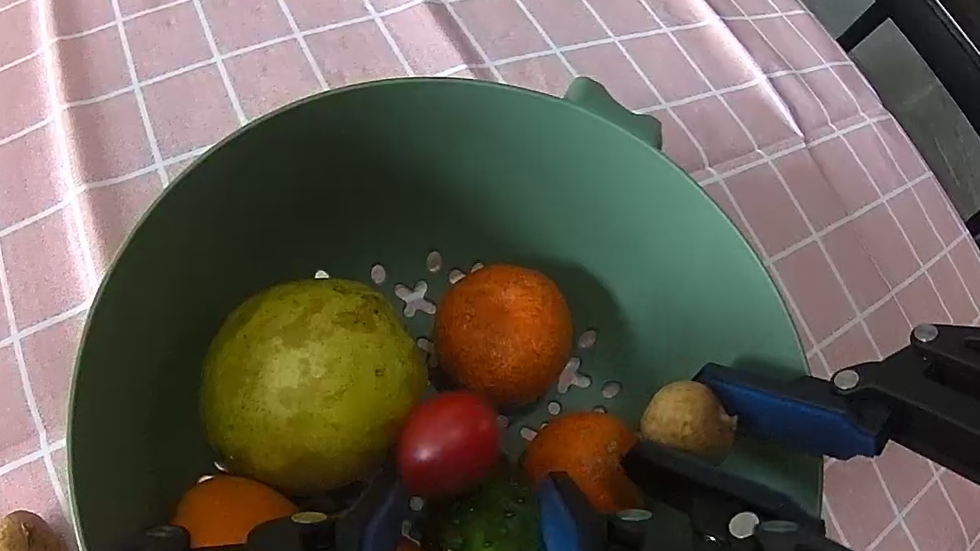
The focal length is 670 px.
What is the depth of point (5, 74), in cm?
23.7
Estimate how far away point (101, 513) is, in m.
0.129
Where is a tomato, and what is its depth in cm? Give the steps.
Position in the image: (447, 450)
Endpoints: (448, 392), (448, 496)
Apparent span = 496 − 392 = 104 px
Real span ≈ 2.7 cm
Depth = focal length × real span / apparent span = 670 × 2.7 / 104 = 17.4 cm
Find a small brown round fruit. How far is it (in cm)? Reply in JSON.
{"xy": [27, 550], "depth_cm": 16.4}
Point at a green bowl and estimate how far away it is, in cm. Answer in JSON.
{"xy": [397, 185], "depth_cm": 20.6}
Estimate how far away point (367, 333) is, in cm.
17.4
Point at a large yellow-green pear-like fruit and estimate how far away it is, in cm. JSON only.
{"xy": [314, 377], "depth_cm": 16.5}
